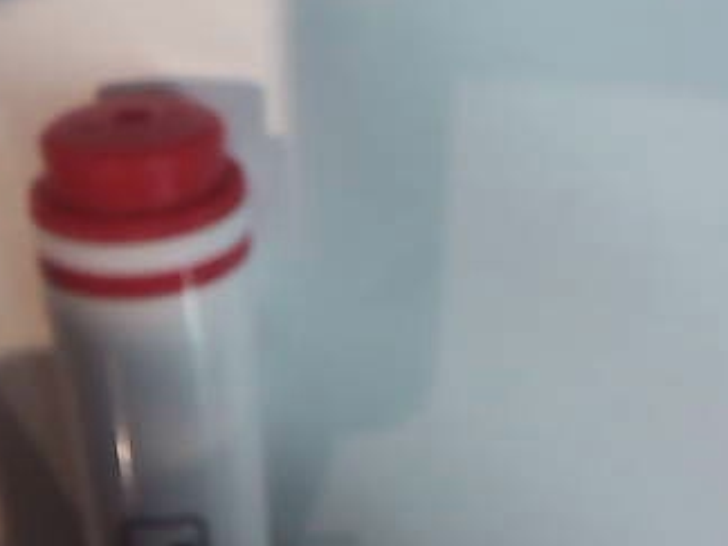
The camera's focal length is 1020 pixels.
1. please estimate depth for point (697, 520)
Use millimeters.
about 98 mm
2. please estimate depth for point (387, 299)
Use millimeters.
about 88 mm
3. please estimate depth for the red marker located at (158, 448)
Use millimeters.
about 76 mm
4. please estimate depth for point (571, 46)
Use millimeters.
about 76 mm
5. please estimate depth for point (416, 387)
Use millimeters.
about 92 mm
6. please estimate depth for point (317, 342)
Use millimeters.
about 90 mm
